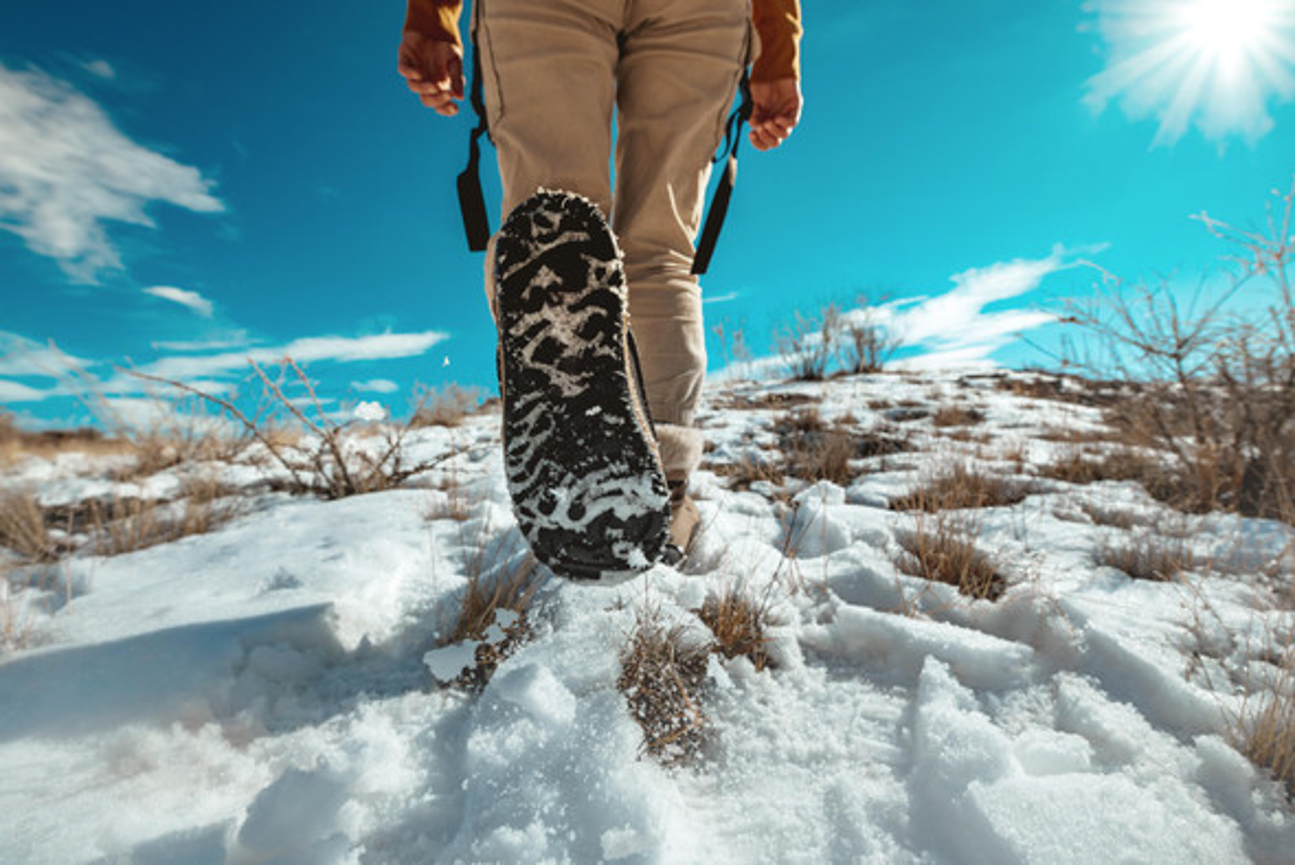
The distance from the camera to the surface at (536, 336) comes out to 52.0 cm.
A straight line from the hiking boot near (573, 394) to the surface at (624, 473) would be 7.0 cm long.
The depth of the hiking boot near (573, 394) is 51.0 cm.
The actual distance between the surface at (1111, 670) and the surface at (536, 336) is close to 50.6 cm.
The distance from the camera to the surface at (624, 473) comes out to 50.1 cm.
